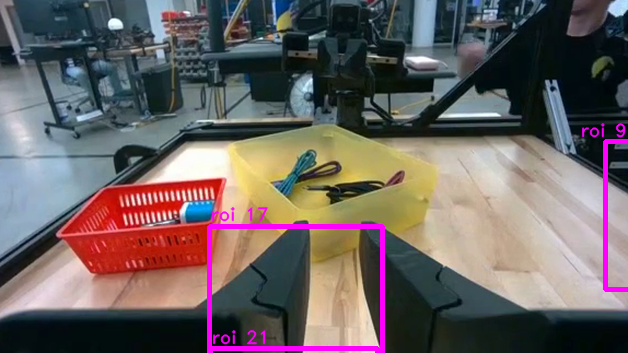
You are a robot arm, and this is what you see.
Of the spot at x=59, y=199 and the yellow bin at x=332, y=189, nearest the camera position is the yellow bin at x=332, y=189.
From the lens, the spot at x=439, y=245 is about 40.3 cm away.
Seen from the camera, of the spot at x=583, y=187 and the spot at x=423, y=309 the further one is the spot at x=583, y=187.
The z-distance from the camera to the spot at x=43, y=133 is 311.1 cm.
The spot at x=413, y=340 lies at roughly 6.9 cm from the camera.
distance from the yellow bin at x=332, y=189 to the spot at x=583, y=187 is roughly 36.3 cm
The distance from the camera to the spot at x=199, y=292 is 35.1 cm.
